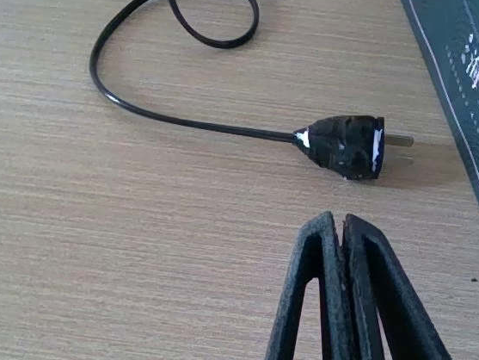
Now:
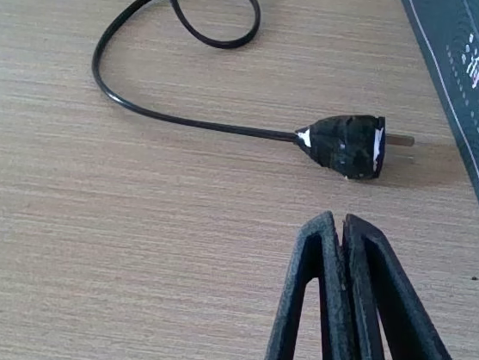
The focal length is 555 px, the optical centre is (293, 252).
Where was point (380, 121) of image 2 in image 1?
[379, 121]
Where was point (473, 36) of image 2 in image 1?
[473, 36]
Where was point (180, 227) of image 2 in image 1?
[178, 229]
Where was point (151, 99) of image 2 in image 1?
[149, 99]
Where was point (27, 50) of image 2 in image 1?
[25, 50]
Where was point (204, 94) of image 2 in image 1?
[202, 94]
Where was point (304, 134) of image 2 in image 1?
[303, 135]
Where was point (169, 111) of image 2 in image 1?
[167, 111]
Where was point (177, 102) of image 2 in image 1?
[175, 102]
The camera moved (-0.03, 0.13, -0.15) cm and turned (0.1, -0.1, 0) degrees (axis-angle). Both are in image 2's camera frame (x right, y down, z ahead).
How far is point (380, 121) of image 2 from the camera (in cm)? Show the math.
In image 1: (379, 121)
Lens distortion: small
Without the rotation = (379, 121) rotated by (-0.1, 0.1, 0) degrees = (380, 122)
Parallax in y = 122 - 121 = 1 px, too small to triangulate
Depth by eye ≈ 27.4 cm
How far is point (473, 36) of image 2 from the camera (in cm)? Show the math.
In image 1: (473, 36)
Lens distortion: small
Without the rotation = (473, 36) rotated by (-0.1, 0.1, 0) degrees = (474, 37)
Parallax in x = 474 - 473 = 1 px, too small to triangulate
Depth by eye ≈ 26.5 cm
